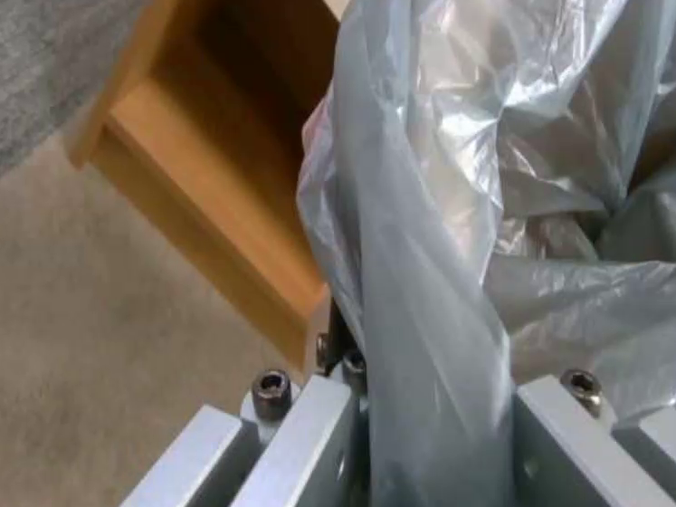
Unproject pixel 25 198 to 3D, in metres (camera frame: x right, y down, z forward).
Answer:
(-0.277, -0.037, 0.403)

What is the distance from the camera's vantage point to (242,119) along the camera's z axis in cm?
56.8

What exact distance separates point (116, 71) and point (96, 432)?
0.764 ft

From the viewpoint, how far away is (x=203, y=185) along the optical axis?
0.47 metres

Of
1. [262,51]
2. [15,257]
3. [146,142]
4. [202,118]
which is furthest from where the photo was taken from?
[262,51]

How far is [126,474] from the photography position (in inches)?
14.80

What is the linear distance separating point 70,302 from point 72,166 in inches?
4.53

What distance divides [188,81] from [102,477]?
325mm

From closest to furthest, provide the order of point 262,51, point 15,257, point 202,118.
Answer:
1. point 15,257
2. point 202,118
3. point 262,51

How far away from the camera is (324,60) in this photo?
669 millimetres

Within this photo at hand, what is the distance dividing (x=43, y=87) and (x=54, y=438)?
0.896 ft

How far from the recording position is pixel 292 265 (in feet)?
1.73

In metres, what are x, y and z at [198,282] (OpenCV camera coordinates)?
(-0.154, 0.024, 0.500)

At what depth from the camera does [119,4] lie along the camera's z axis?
0.59 metres

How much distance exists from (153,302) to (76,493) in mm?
147

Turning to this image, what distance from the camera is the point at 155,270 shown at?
18.37 inches

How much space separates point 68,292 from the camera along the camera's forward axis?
39.7cm

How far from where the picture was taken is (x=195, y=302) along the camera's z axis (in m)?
0.49

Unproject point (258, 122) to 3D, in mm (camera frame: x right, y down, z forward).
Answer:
(-105, -131, 592)

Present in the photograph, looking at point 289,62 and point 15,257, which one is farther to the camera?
point 289,62

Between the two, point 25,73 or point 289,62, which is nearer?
point 25,73

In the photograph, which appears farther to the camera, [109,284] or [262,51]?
[262,51]

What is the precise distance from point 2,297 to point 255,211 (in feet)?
0.79
